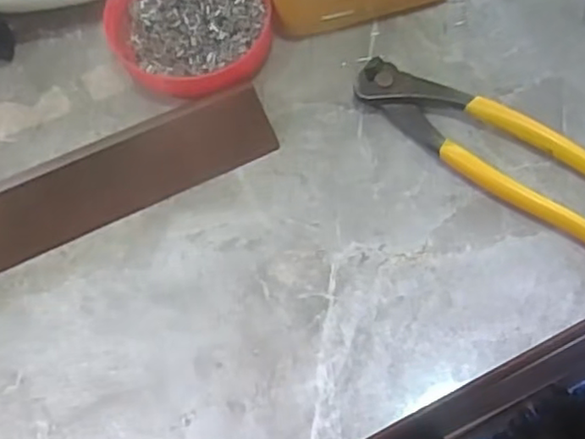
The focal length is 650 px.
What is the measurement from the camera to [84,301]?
1.142 feet

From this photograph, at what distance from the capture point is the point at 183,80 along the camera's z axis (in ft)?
1.271

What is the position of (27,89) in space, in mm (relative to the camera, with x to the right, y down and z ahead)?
(-150, -74, 410)

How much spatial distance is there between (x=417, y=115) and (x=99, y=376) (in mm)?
216

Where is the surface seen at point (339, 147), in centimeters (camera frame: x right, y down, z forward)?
(2.7, -4.0, 36.9)

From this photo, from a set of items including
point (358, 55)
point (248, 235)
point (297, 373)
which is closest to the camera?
point (297, 373)

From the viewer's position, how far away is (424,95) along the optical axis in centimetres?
36.3

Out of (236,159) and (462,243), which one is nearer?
(462,243)

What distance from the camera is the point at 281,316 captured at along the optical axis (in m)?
0.330

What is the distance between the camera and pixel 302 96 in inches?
15.16

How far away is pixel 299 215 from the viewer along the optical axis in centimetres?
35.3

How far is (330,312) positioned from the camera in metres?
0.328

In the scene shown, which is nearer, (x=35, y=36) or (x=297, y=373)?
(x=297, y=373)

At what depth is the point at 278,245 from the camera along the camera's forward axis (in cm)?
34.7

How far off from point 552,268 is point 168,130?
0.705ft

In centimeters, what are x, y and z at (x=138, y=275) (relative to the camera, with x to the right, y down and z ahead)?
(-7.8, 2.9, 35.1)

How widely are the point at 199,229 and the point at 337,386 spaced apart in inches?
4.43

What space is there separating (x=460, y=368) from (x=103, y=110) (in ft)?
0.812

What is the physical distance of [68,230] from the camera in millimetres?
362

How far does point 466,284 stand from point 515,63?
14.5cm

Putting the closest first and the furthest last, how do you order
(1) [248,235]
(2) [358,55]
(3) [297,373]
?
(3) [297,373]
(1) [248,235]
(2) [358,55]
